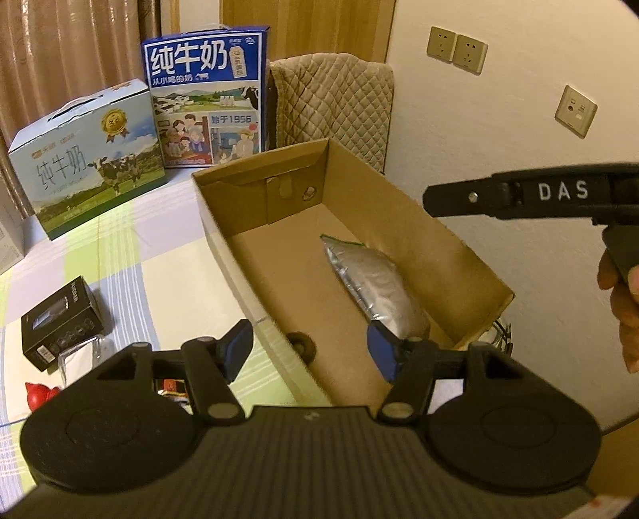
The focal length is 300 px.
Find the real distance, not the image one, between point (x=507, y=228) and the silver foil pouch @ (x=375, y=286). Roughly is fine.

approximately 565 mm

Find the real distance, not the image one, between point (x=447, y=46) and the small black box @ (x=60, y=323). Roughly is fine.

approximately 968 mm

Find the real distance, not the image one, between the open cardboard box @ (x=403, y=223) and point (x=437, y=229). Roughly is fine.

approximately 56 mm

Find the real distance, not the image one, between point (x=454, y=166) and point (x=72, y=267). Roughly is fine.

approximately 923 mm

